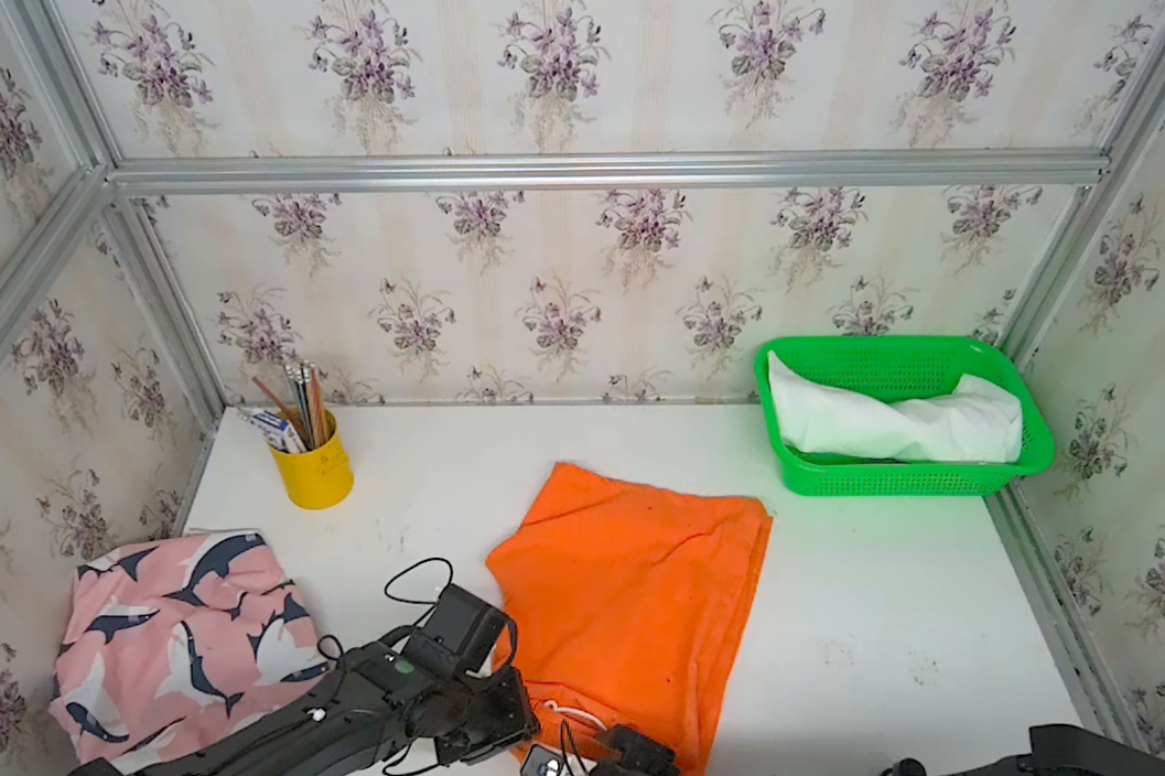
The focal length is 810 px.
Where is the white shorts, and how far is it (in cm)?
(972, 418), 109.7 cm
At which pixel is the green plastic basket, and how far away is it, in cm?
(893, 373), 122.8 cm
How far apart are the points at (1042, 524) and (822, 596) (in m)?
0.390
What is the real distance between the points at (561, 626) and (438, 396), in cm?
46.2
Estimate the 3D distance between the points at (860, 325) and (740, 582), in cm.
45.8
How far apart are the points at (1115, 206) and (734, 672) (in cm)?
74.1
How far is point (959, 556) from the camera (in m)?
1.065
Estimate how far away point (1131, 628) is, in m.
0.980
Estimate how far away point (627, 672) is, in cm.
94.0
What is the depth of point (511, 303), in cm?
114.8
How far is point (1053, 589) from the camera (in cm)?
107.8
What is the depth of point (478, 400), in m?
1.266
